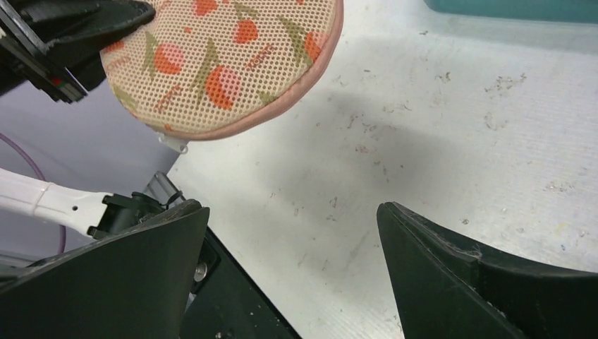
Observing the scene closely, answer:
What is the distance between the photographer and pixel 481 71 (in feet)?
1.146

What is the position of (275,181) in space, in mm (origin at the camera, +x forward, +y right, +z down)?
(480, -33, 19)

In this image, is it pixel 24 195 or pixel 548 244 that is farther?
pixel 24 195

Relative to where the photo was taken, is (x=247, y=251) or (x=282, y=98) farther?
(x=247, y=251)

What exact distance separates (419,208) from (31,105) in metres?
0.709

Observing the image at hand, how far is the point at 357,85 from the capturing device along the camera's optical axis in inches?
18.35

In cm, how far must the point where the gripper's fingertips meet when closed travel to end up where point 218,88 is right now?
9.2

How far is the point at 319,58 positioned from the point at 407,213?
4.67 inches

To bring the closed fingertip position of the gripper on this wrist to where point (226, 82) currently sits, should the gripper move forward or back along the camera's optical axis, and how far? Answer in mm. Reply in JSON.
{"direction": "forward", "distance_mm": 42}

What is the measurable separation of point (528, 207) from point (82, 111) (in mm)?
761

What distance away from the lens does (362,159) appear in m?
0.396

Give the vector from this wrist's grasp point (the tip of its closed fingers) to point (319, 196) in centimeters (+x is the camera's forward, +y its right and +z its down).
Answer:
(26.3, 3.3, 1.9)

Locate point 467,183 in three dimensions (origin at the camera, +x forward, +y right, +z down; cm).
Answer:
(30.3, 17.0, 1.5)

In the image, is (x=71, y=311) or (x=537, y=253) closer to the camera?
(x=71, y=311)

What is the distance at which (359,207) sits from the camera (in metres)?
0.366

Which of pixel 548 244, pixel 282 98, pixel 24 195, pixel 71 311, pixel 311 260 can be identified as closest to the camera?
pixel 71 311

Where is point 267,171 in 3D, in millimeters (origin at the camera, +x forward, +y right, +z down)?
(503, -48, 5)

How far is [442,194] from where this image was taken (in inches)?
12.33

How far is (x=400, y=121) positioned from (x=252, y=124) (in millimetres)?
253

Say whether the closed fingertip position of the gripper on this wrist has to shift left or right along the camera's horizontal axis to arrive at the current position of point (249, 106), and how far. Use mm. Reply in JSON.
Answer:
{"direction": "left", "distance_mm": 26}

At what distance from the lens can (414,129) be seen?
369 millimetres

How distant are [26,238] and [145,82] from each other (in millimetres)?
674

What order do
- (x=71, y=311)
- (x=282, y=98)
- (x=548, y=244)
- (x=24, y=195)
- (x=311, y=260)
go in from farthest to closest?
1. (x=24, y=195)
2. (x=311, y=260)
3. (x=548, y=244)
4. (x=282, y=98)
5. (x=71, y=311)

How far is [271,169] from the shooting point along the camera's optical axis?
0.499 meters

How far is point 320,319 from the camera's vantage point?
13.08 inches

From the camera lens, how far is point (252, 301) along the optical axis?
0.399 metres

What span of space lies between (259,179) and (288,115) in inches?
4.91
